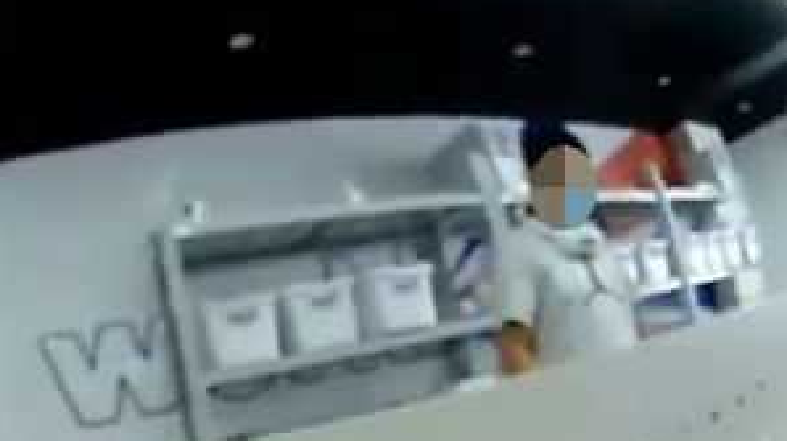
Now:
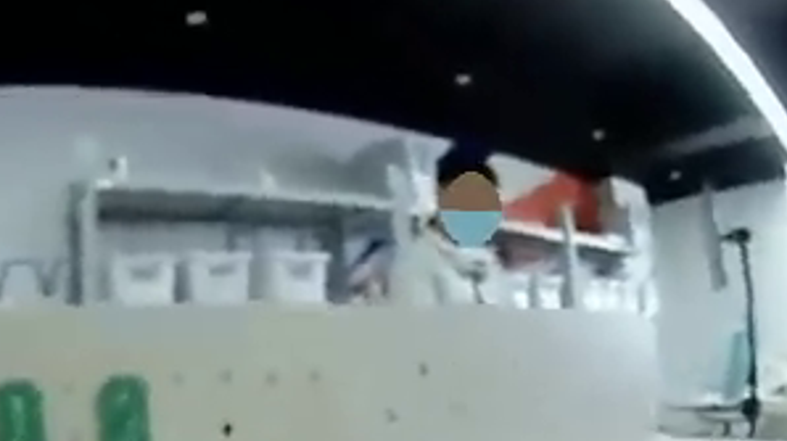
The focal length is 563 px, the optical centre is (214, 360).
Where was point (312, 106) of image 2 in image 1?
[379, 111]
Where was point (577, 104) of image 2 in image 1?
[636, 52]
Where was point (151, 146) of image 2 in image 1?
[226, 182]
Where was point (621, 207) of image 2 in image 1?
[702, 151]
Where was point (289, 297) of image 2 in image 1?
[398, 319]
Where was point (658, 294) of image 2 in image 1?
[758, 237]
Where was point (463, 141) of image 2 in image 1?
[532, 116]
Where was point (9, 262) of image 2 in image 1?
[99, 327]
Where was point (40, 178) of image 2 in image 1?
[116, 234]
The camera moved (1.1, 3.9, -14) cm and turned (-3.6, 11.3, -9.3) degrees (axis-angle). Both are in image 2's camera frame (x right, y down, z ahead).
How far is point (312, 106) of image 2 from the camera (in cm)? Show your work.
In image 1: (379, 111)
Lens distortion: too large to triangulate
Estimated depth ≈ 303.1 cm
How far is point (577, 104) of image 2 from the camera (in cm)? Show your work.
In image 1: (636, 52)
Lens distortion: too large to triangulate
Estimated depth ≈ 296.3 cm
